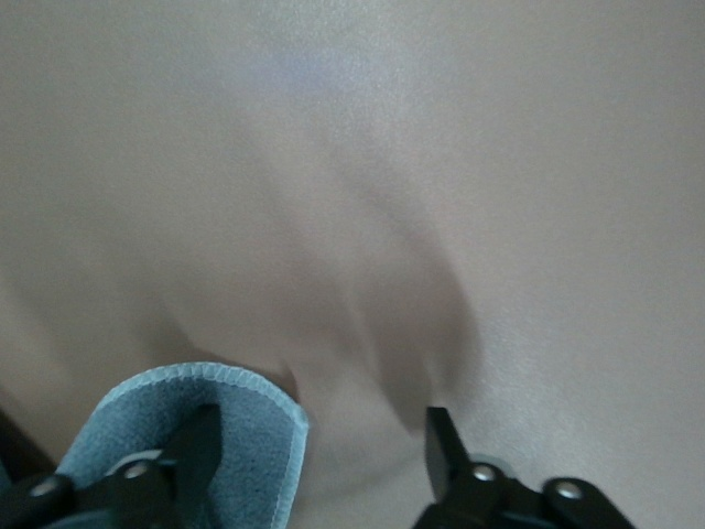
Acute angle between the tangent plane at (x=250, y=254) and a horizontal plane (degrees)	0°
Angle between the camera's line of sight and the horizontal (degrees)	82°
